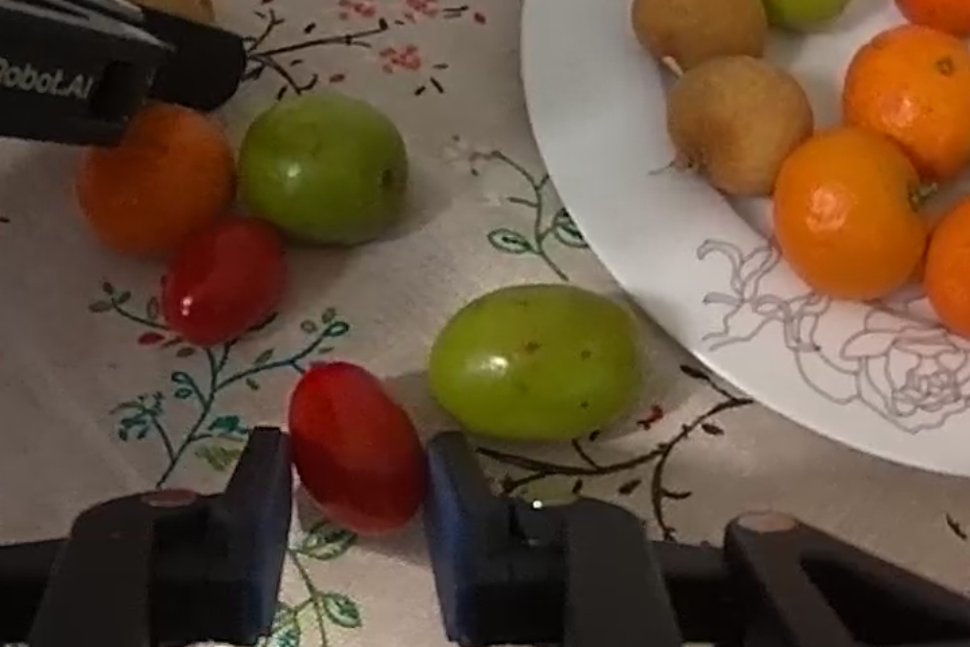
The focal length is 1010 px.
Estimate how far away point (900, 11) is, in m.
0.211
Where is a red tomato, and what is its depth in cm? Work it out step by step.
Location: (359, 446)
Opposite edges: (329, 362), (382, 532)
Apparent span = sqrt((382 - 329)^2 + (532 - 362)^2) = 178 px
Actual span ≈ 2.6 cm
Depth = focal length * actual span / apparent span = 1010 * 2.6 / 178 = 14.8 cm
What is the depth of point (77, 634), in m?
0.069
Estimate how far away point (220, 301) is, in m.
0.186
